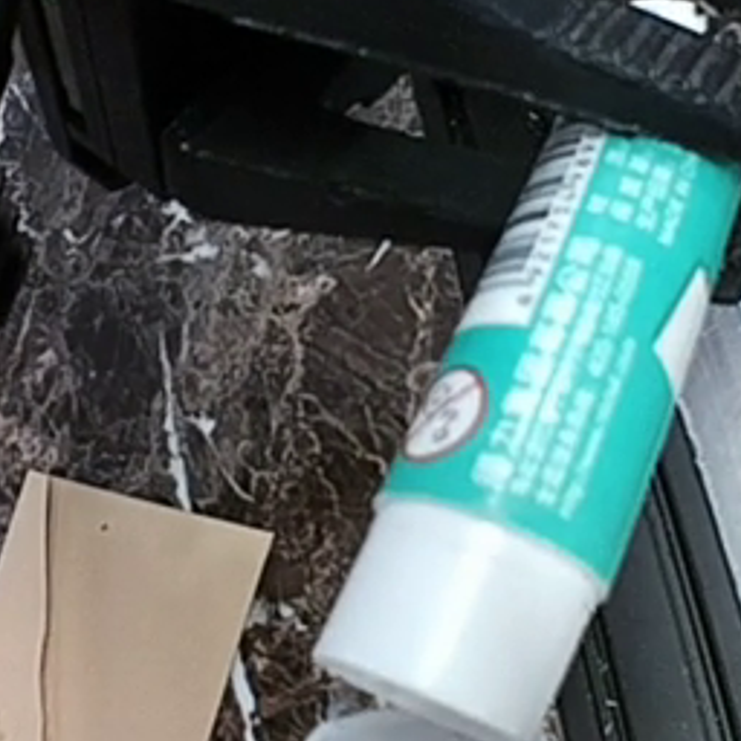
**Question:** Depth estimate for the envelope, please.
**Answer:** 32.3 cm

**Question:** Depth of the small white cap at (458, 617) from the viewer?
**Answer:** 7.8 cm

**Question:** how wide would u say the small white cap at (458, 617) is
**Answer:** 2.1 cm

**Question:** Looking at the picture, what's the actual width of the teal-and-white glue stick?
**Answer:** 2.1 cm

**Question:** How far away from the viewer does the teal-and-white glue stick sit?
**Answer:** 8.1 cm

